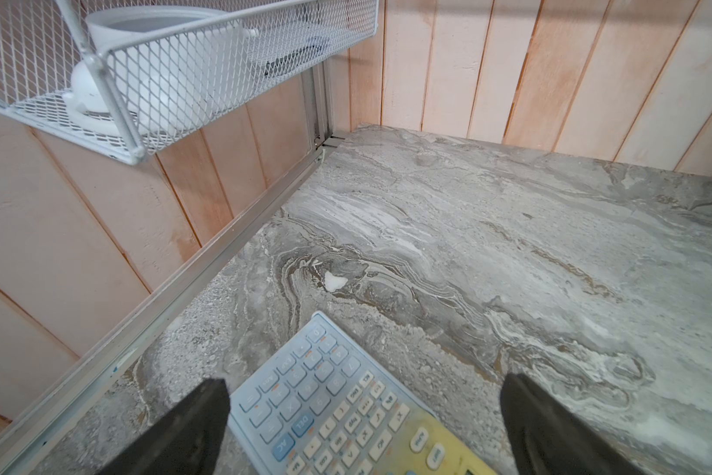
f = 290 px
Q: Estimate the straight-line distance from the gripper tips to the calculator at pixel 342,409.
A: The straight-line distance between the gripper tips and the calculator at pixel 342,409 is 84mm.
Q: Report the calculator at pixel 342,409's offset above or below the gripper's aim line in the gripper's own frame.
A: The up/down offset of the calculator at pixel 342,409 from the tool axis, in the end effector's frame, is 73mm down.
